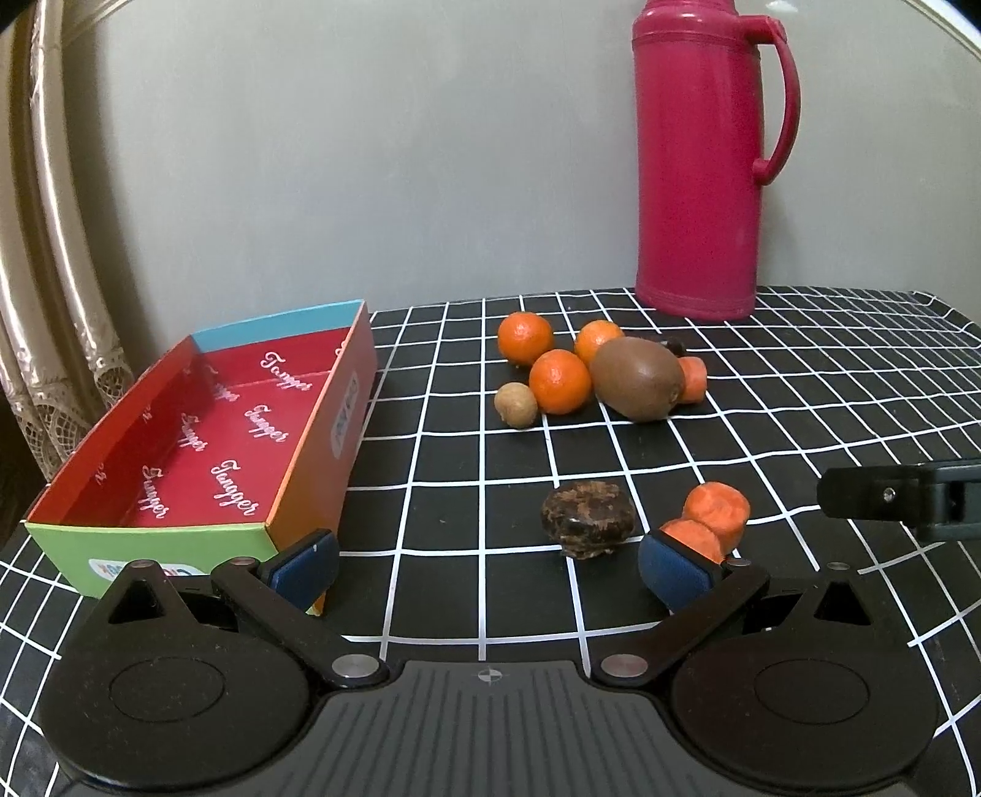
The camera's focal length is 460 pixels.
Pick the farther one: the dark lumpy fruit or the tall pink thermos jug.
Looks like the tall pink thermos jug.

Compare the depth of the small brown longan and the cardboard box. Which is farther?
The small brown longan, it's more distant.

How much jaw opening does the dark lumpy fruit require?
It measures about 3.9cm.

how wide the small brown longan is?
The small brown longan: about 2.4cm.

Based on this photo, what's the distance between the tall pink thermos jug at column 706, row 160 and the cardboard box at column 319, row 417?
They're about 37.7cm apart.

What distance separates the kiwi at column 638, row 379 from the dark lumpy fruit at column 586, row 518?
Best guess: 11.2cm.

